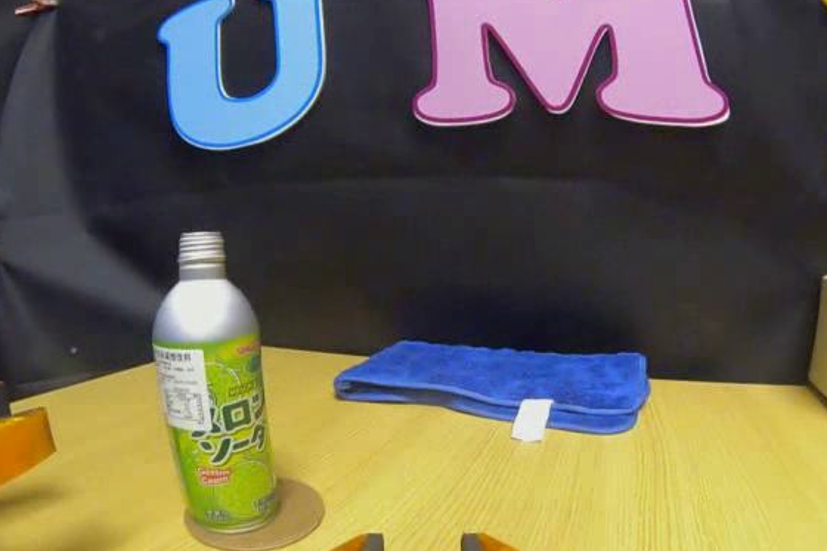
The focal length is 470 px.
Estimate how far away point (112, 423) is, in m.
0.454
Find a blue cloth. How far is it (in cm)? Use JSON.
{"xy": [452, 375], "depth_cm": 58.4}
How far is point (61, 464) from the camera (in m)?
0.334
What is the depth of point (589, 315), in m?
0.590
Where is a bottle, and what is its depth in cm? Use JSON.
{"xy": [203, 319], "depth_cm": 23.0}
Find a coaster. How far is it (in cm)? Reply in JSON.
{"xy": [302, 508], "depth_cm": 30.5}
